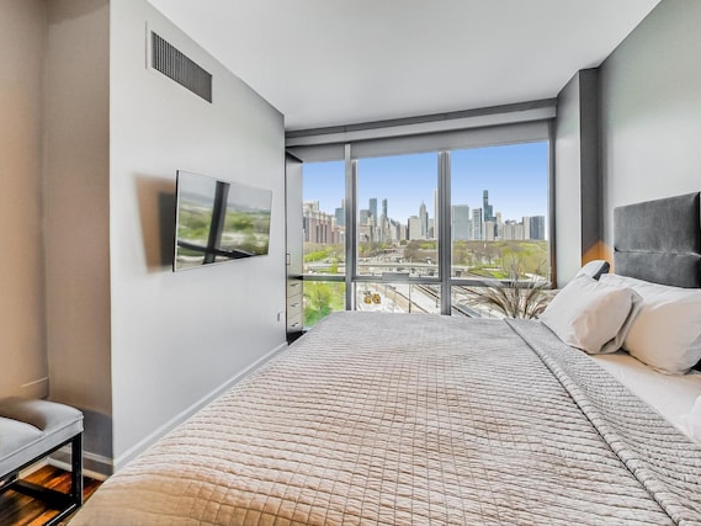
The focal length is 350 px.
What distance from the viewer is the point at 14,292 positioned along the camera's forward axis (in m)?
1.78

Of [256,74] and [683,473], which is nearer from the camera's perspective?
[683,473]

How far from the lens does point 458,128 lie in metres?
3.57

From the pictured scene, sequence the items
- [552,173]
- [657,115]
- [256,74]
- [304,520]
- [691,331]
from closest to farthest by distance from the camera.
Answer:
1. [304,520]
2. [691,331]
3. [657,115]
4. [256,74]
5. [552,173]

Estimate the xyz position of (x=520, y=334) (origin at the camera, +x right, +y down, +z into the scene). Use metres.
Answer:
(0.91, 0.38, 1.87)

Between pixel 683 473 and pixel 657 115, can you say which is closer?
pixel 683 473

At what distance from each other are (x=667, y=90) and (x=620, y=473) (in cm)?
224

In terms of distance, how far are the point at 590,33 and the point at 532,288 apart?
1.96 metres

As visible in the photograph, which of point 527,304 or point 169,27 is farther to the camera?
point 527,304

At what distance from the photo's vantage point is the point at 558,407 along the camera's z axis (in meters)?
1.06

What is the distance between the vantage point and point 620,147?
8.09 ft

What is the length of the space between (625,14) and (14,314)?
3862 mm

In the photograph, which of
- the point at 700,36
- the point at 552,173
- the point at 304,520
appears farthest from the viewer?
the point at 552,173

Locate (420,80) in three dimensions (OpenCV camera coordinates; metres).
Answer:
(0.59, -1.54, 2.92)

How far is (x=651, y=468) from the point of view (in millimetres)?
762

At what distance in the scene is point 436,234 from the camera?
150 inches

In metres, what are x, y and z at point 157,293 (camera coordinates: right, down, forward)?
(-1.19, 0.19, 2.12)

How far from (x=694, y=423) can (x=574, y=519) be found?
2.03ft

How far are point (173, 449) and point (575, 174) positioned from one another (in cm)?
332

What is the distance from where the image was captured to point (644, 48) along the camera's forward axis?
2.15 m

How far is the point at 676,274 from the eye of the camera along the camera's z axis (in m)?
1.68

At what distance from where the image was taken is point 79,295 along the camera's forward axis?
1.87 m

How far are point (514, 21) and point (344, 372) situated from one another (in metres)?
2.35
